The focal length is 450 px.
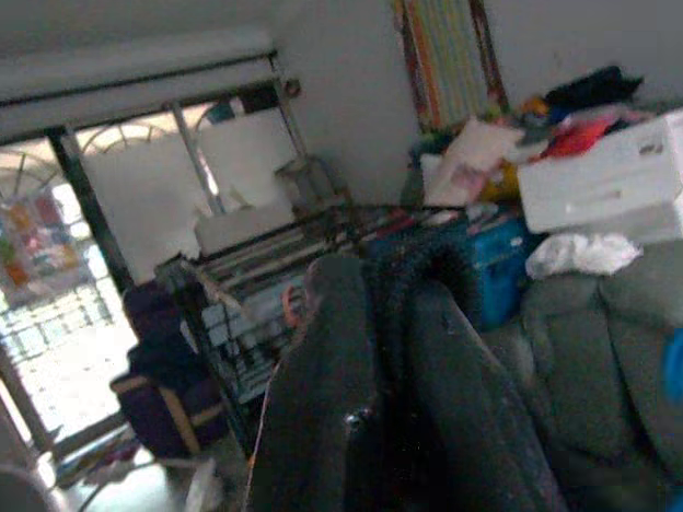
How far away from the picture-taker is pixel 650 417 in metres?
0.97

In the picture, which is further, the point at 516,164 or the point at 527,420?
the point at 516,164

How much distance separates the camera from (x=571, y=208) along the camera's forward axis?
1.12 meters

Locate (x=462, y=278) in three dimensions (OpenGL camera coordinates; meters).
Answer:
(0.024, -0.004, -0.086)

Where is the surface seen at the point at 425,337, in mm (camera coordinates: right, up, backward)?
(13, -12, -67)

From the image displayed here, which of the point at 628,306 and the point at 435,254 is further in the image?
the point at 628,306

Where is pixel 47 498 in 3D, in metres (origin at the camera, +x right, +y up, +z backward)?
(-0.495, -0.408, -0.741)

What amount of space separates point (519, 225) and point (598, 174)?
24.4cm

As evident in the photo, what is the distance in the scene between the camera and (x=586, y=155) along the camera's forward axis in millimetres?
1094

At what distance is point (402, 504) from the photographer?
0.210 feet

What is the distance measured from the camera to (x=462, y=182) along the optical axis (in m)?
1.40

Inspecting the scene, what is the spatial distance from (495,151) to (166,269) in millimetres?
1048

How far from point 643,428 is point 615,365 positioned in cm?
18.0

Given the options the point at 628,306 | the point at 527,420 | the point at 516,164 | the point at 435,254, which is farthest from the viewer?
the point at 516,164

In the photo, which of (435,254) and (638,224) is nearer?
(435,254)

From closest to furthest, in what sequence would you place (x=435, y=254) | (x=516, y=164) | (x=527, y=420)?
(x=527, y=420), (x=435, y=254), (x=516, y=164)

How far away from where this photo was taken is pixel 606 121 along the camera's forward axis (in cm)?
108.1

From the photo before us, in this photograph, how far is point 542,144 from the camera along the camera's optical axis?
128.5cm

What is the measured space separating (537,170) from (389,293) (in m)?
1.25

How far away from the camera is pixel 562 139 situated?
1.16m

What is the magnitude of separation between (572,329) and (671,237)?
314mm

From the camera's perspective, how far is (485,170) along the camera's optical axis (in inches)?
54.67

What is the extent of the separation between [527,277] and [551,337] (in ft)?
0.61
